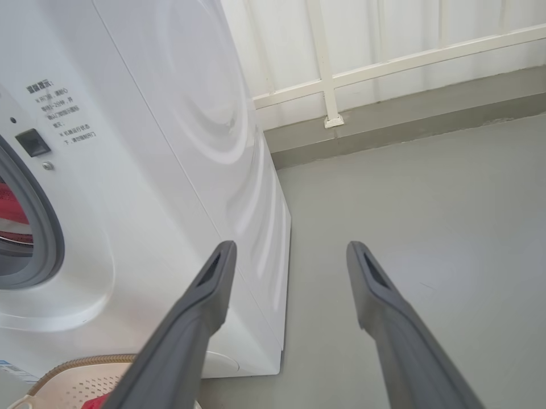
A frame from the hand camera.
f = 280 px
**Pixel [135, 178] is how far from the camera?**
around 246mm

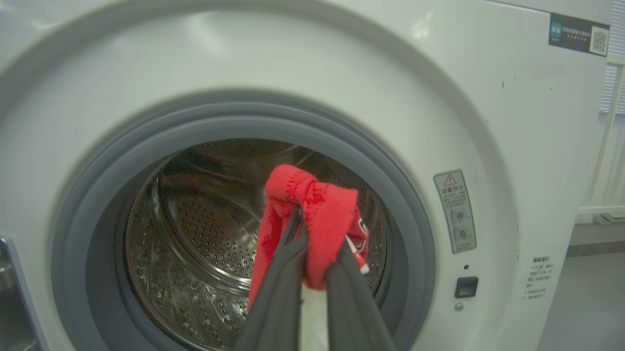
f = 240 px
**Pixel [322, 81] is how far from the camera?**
around 171mm

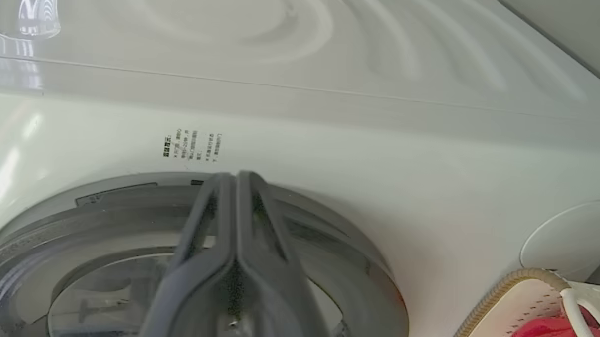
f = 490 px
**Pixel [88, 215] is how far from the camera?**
around 406mm

